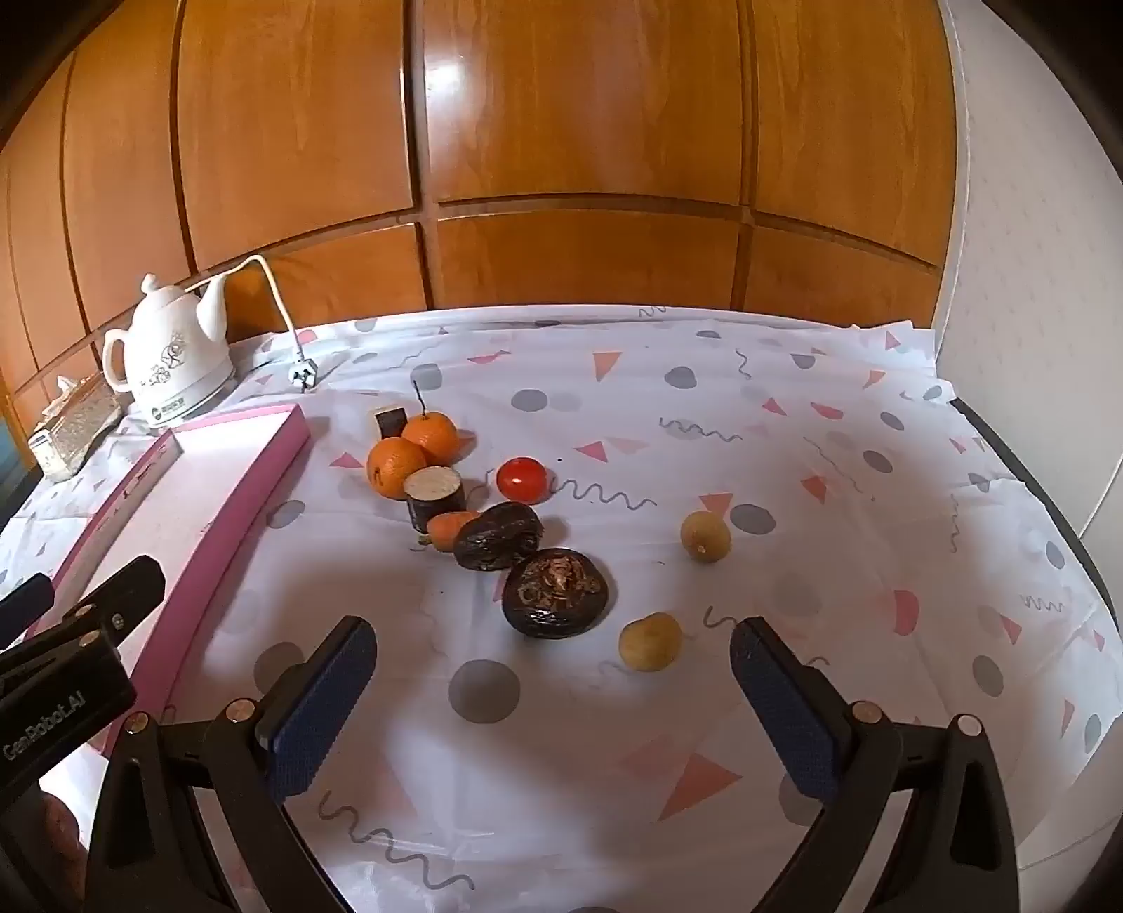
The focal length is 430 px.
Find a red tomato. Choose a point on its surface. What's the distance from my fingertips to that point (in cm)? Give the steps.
Where the fingertips would meet: pixel (555, 609), depth: about 12.9 cm
Red tomato: pixel (520, 480), depth: about 25.5 cm
Forward = object depth - fingertip depth = 25.5 - 12.9 = 12.6 cm
Right of the fingertips: about -2.0 cm
Down from the fingertips: about -4.2 cm
Straight-line distance = sqrt(forward^2 + right^2 + down^2) = sqrt(12.6^2 + (-2.0)^2 + (-4.2)^2) = 13.4 cm
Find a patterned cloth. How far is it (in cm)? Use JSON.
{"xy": [497, 768], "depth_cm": 14.1}
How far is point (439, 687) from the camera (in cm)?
16.8
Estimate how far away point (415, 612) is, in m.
0.20
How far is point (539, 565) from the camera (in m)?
0.20
